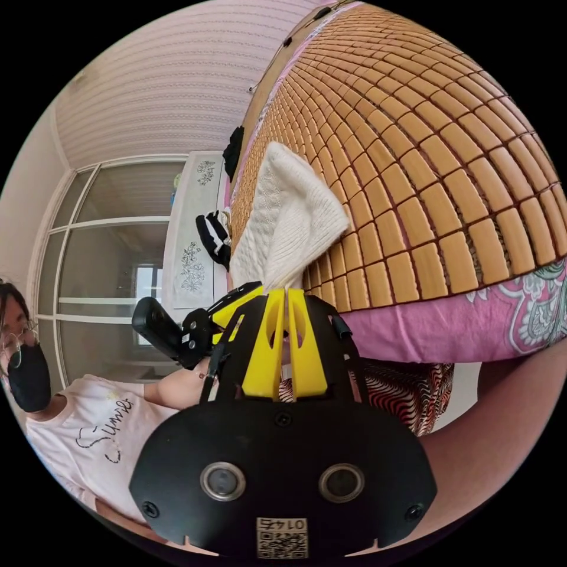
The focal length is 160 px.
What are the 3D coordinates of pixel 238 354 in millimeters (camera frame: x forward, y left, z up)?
(71, 21, -30)

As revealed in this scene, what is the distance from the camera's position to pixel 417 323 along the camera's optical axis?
0.121 metres

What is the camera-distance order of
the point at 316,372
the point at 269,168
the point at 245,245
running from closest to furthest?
the point at 316,372, the point at 269,168, the point at 245,245

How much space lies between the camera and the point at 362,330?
18.0cm

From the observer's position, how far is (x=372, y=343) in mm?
175

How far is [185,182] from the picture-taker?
1.398 m

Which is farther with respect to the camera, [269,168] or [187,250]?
[187,250]

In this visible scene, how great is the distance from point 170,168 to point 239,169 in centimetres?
124.8

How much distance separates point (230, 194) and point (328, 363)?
1.709 metres

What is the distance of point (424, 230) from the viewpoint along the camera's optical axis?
10.4cm

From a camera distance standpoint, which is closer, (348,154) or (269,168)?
(348,154)

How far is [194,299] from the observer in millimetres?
1297

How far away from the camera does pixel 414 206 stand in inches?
4.27

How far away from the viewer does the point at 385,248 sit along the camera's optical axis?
0.142 meters

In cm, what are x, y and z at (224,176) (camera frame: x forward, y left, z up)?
(154.9, 68.3, 127.3)

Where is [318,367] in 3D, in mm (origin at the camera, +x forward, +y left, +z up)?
(67, -14, -34)

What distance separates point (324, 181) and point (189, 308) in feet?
4.592

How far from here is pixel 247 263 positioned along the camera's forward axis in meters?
0.508

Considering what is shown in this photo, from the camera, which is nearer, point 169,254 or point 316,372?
point 316,372

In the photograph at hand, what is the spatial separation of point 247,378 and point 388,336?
0.506 ft

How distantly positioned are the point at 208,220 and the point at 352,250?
1.203m

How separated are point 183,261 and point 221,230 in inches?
20.78

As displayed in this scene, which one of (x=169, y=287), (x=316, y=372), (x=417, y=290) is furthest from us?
(x=169, y=287)
